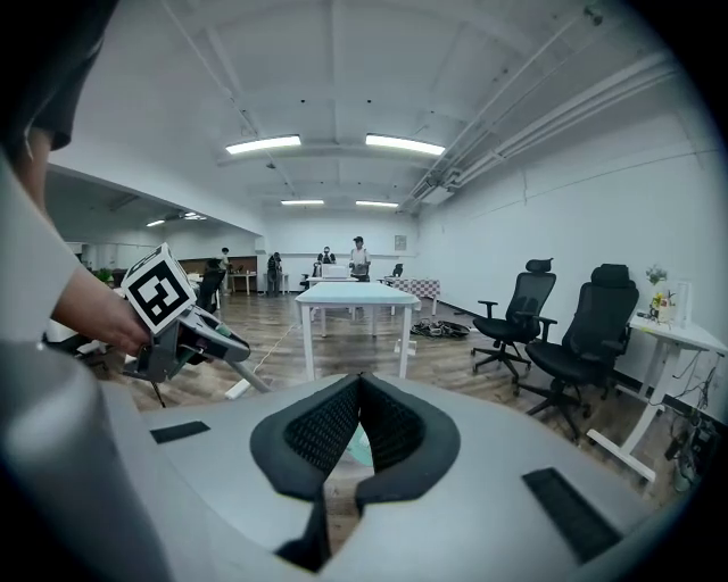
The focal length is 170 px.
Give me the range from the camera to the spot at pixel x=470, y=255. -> ~3.4 m
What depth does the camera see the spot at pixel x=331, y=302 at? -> ~1.1 m
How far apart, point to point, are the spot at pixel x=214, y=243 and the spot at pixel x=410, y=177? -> ~6.7 m
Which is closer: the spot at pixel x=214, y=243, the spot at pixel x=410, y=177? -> the spot at pixel x=410, y=177
